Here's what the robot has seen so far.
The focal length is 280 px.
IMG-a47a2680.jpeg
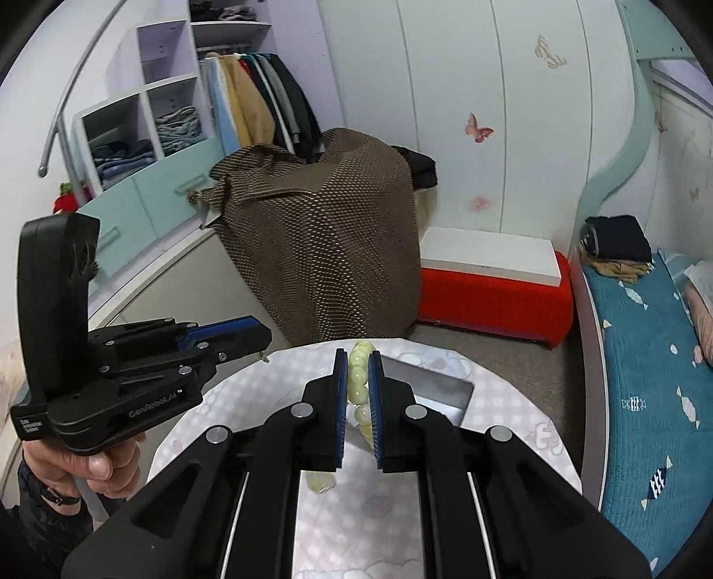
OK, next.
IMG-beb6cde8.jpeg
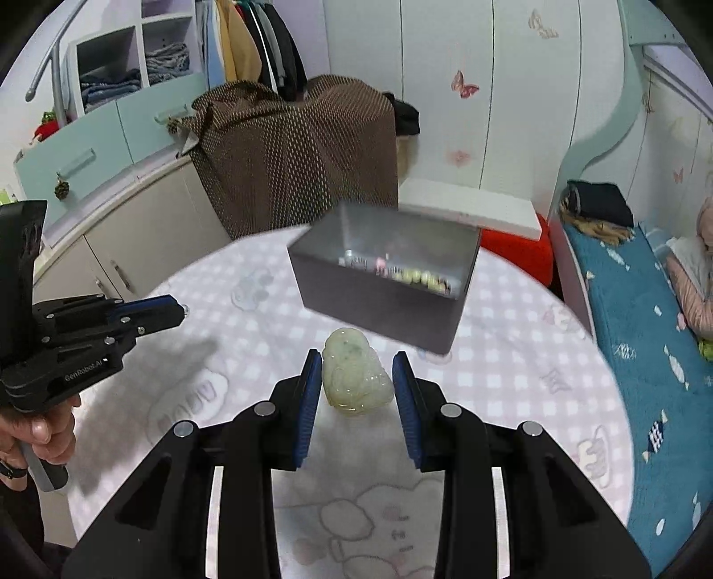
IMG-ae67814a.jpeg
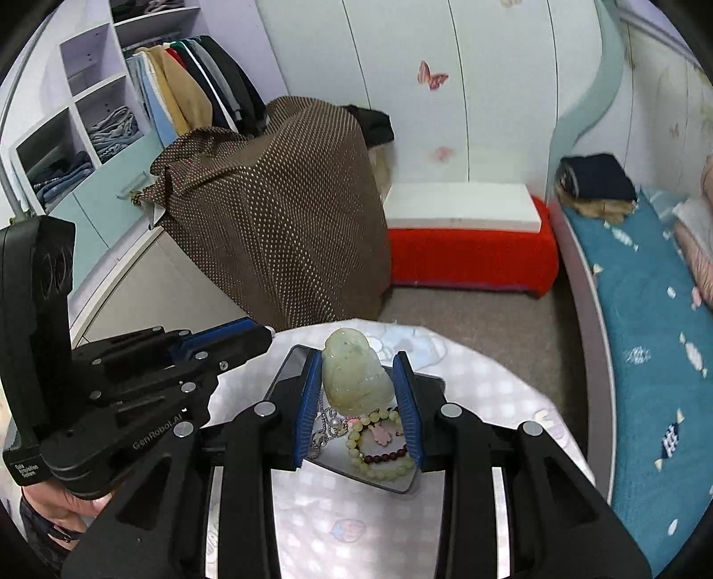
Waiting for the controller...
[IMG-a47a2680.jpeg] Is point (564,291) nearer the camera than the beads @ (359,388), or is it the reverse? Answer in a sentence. Checking point (564,291) against the beads @ (359,388), the one with less depth is the beads @ (359,388).
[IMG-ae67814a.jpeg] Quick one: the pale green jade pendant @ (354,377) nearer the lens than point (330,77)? Yep.
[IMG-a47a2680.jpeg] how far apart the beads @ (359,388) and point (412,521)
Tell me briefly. Between the beads @ (359,388) and point (412,521), the distance is 219 mm.
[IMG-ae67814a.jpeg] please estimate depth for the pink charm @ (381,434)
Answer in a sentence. Relative to the camera, the pink charm @ (381,434) sits at a depth of 230 mm.
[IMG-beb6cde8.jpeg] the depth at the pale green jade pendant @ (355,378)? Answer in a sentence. By my estimate, the pale green jade pendant @ (355,378) is 118 mm from the camera.
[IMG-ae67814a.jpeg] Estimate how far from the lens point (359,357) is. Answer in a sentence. From where the picture was taken, point (359,357) is about 124 mm away.
